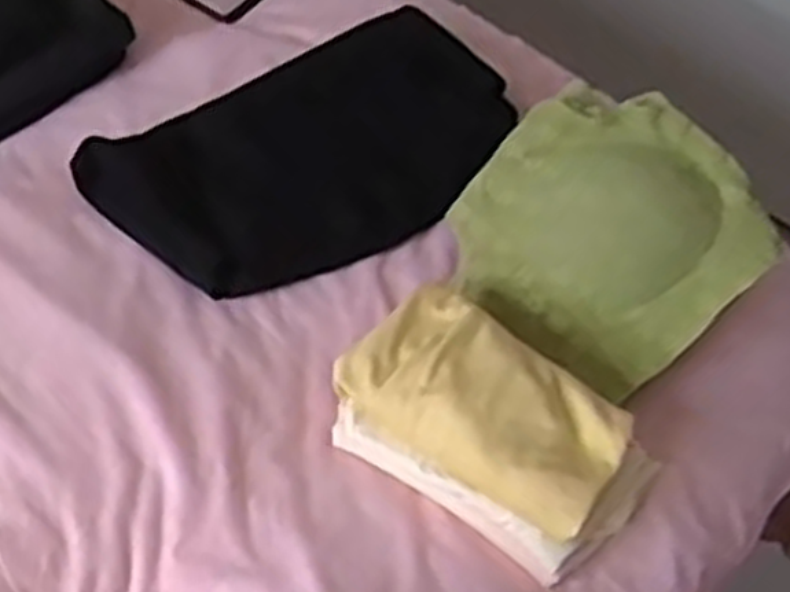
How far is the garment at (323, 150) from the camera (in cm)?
78.7
